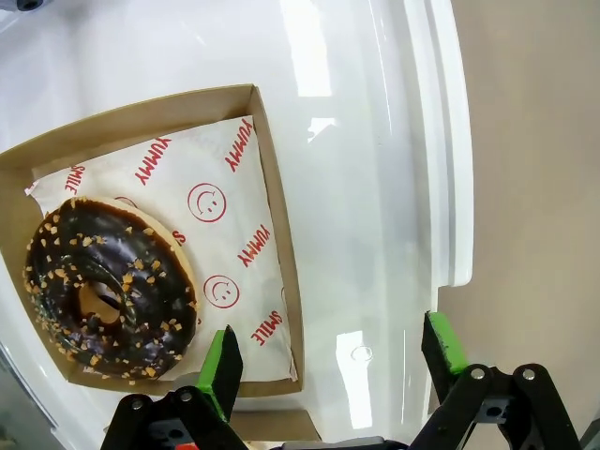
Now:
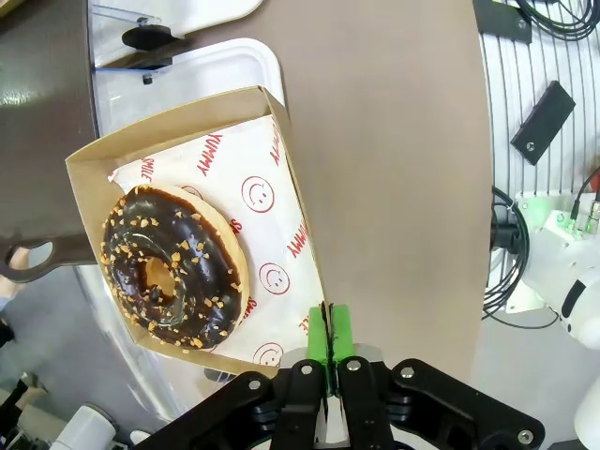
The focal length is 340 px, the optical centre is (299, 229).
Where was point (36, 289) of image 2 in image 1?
out of view
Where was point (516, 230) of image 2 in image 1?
out of view
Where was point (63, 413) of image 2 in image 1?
out of view
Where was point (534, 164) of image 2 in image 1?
out of view
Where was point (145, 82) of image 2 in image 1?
[22, 1]
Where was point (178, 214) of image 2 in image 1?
moved
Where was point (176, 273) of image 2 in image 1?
moved
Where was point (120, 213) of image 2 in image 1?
moved
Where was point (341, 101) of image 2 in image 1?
[539, 78]
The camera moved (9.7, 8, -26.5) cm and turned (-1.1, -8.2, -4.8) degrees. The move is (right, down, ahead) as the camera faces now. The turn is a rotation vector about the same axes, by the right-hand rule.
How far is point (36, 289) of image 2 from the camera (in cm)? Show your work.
Match in image 1: out of view, so can't triangulate
Depth ≈ 185.7 cm
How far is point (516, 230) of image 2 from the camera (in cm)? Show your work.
Match in image 1: out of view, so can't triangulate
Depth ≈ 50.0 cm
